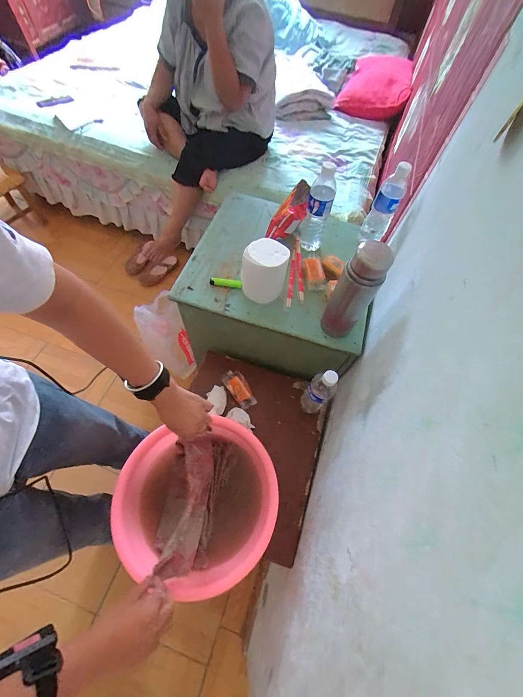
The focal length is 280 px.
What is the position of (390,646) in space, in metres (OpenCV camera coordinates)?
(0.119, 0.276, 0.263)

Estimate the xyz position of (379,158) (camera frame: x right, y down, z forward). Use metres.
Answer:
(0.564, -0.904, 1.355)

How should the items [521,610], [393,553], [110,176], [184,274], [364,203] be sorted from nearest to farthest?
[521,610] → [393,553] → [184,274] → [364,203] → [110,176]

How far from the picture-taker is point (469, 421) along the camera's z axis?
261 millimetres

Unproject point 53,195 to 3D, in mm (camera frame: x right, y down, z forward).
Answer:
(-1204, -890, 1652)

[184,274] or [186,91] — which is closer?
[184,274]

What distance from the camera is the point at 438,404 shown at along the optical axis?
0.315 m

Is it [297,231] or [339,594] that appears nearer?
[339,594]

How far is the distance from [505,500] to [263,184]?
138.4 cm

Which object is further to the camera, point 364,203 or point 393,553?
point 364,203

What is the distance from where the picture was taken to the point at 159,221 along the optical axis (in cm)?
155.2

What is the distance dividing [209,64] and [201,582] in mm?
1716

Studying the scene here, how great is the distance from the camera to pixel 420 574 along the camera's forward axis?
257mm

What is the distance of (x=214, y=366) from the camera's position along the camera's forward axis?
87.0 centimetres

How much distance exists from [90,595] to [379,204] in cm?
149.1

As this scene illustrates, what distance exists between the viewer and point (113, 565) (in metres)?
1.001

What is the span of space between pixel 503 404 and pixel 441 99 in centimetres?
91.6

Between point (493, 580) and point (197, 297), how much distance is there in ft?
2.222

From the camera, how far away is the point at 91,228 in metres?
1.716

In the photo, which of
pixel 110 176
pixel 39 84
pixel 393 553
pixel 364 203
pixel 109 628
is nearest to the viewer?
pixel 393 553

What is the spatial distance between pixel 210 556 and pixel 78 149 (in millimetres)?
1792

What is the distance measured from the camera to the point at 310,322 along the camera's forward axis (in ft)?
2.342

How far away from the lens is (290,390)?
839 mm
